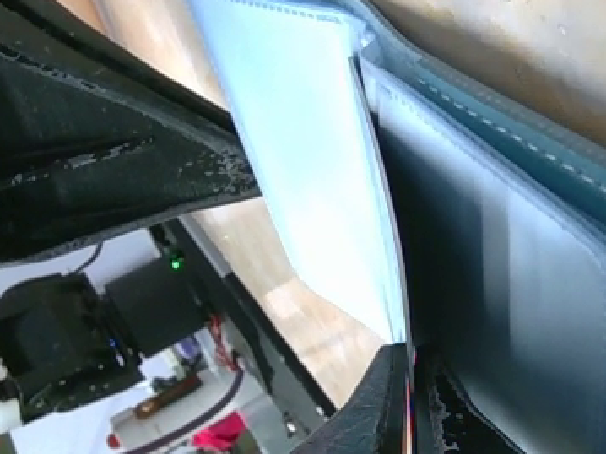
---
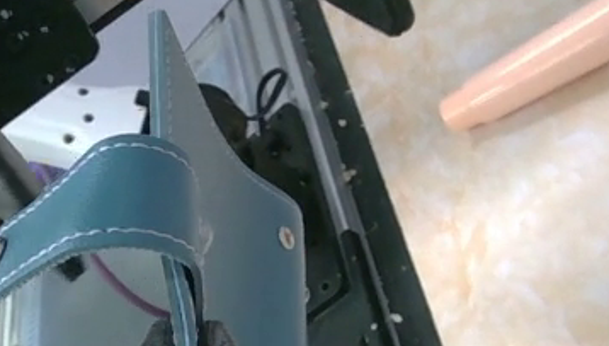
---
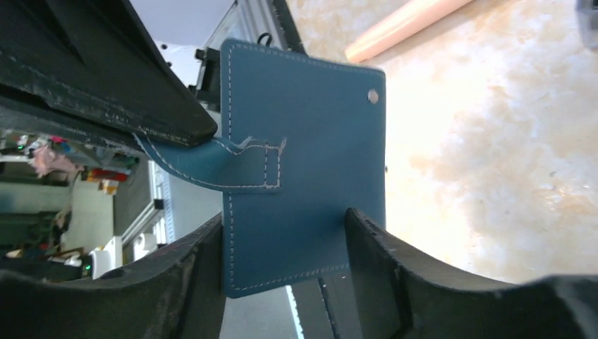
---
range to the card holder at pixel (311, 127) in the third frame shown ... 131 mm.
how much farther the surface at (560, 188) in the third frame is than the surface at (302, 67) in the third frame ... 118 mm.
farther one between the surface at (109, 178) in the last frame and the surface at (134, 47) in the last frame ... The surface at (109, 178) in the last frame.
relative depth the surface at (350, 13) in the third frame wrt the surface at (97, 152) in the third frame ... -2867 mm.
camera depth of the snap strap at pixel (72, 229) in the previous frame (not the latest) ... 111 mm.
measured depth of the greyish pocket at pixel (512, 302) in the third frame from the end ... 115 mm.
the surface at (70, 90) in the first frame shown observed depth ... 205 mm.
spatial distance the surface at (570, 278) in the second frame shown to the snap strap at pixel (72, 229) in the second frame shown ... 347 mm.
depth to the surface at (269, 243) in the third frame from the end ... 312 mm.
